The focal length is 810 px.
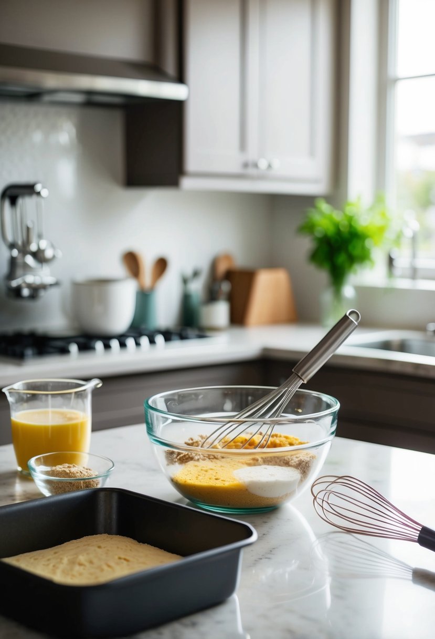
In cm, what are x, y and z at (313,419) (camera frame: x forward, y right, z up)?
(108, 13, -13)

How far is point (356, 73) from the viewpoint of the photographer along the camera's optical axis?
10.8 feet

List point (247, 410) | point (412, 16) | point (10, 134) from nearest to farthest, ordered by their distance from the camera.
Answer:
point (247, 410) → point (10, 134) → point (412, 16)

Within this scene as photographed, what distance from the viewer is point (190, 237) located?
3379 millimetres

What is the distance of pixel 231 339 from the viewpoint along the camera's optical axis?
2910mm

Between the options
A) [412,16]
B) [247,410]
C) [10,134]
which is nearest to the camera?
[247,410]

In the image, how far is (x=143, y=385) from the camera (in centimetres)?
249

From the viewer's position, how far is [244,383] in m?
2.79

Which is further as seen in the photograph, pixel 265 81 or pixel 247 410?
pixel 265 81

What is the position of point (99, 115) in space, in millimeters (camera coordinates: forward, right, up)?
(3023, -441, 762)

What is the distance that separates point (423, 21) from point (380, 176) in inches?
25.1

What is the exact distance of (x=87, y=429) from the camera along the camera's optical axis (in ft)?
4.20

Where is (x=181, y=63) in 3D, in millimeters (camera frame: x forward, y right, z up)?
(2771, -124, 879)

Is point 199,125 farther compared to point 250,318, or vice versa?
point 250,318

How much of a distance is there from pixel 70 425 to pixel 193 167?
1.71m

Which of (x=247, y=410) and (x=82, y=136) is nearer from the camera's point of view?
(x=247, y=410)

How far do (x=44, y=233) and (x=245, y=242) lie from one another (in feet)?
3.42

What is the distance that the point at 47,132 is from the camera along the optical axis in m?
2.89

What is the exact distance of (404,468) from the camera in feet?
4.24

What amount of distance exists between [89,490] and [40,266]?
184 cm

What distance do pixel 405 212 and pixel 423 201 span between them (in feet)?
0.30

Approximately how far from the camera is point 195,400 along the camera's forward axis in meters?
1.28

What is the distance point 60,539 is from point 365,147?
2760 millimetres
